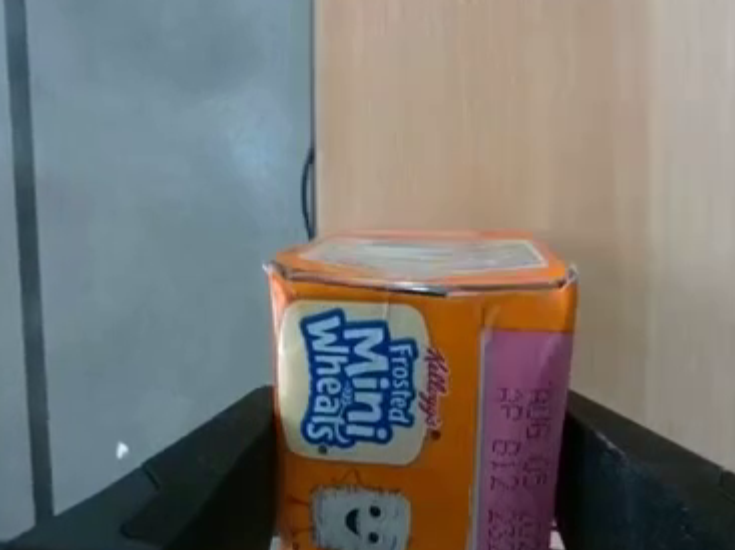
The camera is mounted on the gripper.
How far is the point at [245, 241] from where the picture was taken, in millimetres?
1417 mm from the camera.
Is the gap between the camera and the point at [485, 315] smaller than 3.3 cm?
no
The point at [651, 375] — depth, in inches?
7.4 in, roughly.
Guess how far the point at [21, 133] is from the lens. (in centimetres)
About 165.3 cm from the camera.
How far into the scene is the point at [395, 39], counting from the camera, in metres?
Its depth is about 0.214 m.
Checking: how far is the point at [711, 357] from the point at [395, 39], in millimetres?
Around 137 mm, point to point.
